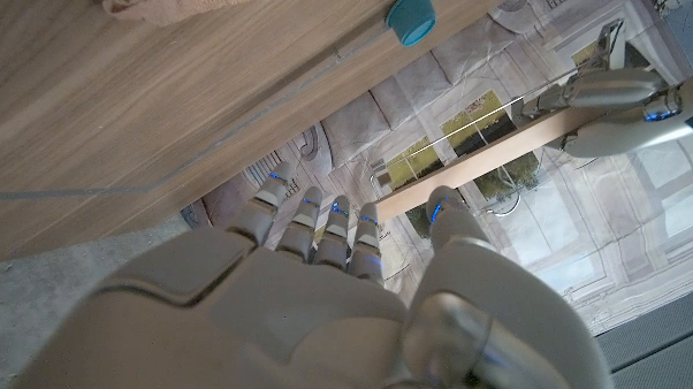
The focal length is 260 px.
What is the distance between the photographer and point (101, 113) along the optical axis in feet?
0.865

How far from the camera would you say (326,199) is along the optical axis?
75.8 cm

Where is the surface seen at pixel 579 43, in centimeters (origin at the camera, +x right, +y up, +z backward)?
(58.7, 35.1, -66.3)

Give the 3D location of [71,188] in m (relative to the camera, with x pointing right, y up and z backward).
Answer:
(-0.372, 0.007, -0.348)

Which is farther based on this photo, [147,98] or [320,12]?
[320,12]

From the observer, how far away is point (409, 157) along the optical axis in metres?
0.719

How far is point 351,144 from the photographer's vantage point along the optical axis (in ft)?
2.409

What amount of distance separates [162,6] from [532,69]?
0.777 m

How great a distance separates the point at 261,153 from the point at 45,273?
1.515 ft

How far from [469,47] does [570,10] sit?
26.3 cm

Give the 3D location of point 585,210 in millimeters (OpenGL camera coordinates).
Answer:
(597, -37, -639)

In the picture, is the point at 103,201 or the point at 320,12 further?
the point at 103,201

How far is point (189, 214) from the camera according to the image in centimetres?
76.6

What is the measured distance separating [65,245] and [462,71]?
0.962 m

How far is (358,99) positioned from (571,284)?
2.436 ft

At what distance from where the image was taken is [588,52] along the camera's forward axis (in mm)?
658

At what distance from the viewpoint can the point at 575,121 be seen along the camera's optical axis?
0.305 meters

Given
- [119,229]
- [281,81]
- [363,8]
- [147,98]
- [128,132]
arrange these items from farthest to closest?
[119,229] > [281,81] > [363,8] > [128,132] > [147,98]

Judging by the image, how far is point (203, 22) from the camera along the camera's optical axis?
0.779 feet

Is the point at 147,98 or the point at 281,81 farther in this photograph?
the point at 281,81

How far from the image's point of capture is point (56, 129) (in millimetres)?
251

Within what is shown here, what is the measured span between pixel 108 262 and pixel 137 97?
1.658 ft

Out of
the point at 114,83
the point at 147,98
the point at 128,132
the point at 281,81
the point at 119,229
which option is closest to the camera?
the point at 114,83
